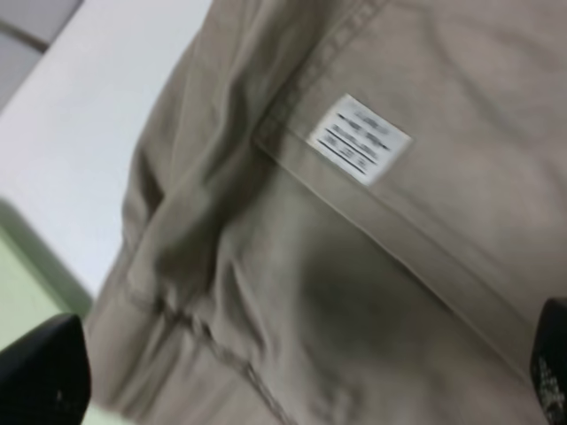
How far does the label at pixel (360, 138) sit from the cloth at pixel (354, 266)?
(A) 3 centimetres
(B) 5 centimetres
(B)
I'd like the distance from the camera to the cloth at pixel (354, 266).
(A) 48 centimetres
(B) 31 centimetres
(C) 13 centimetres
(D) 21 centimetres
(D)
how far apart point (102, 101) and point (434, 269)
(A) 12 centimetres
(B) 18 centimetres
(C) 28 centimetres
(B)
